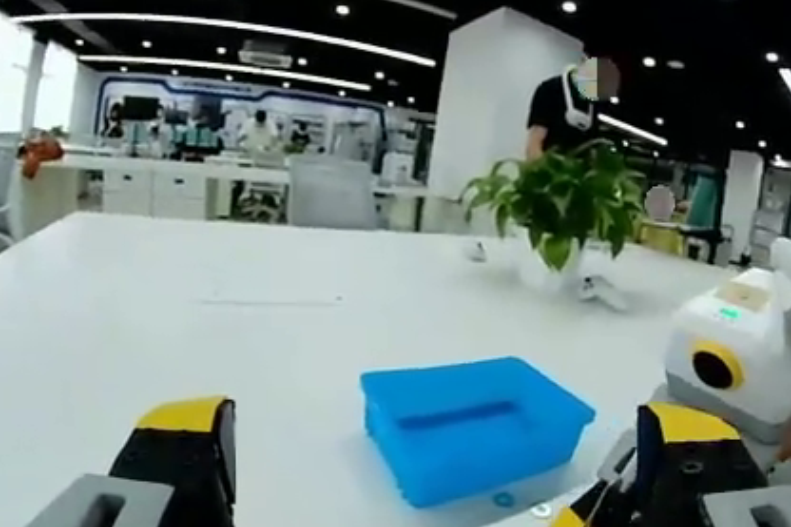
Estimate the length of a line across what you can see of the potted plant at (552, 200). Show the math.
Physical size ≈ 26.2 cm
Endpoints: (543, 155), (570, 278)
Apparent size = sqrt((570 - 543)^2 + (278 - 155)^2) = 126 px
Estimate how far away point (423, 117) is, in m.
5.18
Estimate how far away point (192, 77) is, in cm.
455.5
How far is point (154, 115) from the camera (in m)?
3.96
